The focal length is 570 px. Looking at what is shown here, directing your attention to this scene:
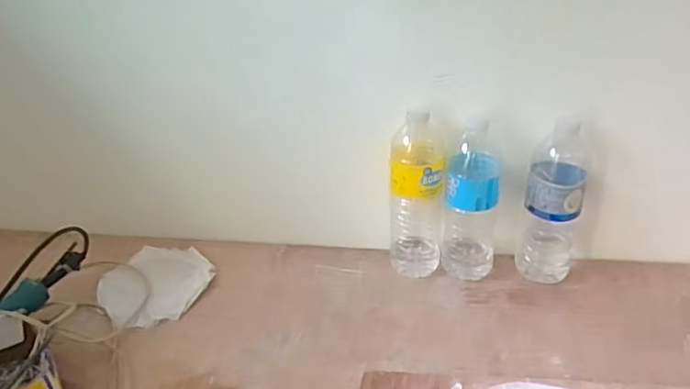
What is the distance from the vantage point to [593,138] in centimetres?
78.5

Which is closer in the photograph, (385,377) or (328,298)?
(385,377)

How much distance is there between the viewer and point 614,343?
73.5cm

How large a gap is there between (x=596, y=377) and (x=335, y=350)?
0.32 metres

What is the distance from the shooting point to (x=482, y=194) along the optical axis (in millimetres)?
769

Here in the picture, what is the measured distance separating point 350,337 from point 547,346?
0.25 meters

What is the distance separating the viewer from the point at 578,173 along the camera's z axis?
2.474ft

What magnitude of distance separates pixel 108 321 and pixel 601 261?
726mm

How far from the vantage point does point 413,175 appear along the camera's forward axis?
776 mm

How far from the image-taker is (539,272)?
84.3 centimetres

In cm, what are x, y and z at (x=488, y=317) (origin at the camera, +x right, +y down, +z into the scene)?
(19.4, 16.7, 77.6)

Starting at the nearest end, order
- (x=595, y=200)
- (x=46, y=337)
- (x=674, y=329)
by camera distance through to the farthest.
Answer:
(x=46, y=337) → (x=674, y=329) → (x=595, y=200)

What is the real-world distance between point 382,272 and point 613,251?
0.35m

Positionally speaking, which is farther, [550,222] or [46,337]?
[550,222]

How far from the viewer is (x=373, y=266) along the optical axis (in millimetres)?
877

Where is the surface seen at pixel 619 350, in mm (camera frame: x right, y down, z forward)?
(347, 198, 724)

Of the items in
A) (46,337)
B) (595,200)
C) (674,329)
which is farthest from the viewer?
(595,200)

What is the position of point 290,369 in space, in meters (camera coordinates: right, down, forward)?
(-0.068, 0.218, 0.716)

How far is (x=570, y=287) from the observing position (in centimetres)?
82.9

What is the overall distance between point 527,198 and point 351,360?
1.085 ft

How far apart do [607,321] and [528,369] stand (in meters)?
0.15

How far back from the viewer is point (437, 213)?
2.888ft
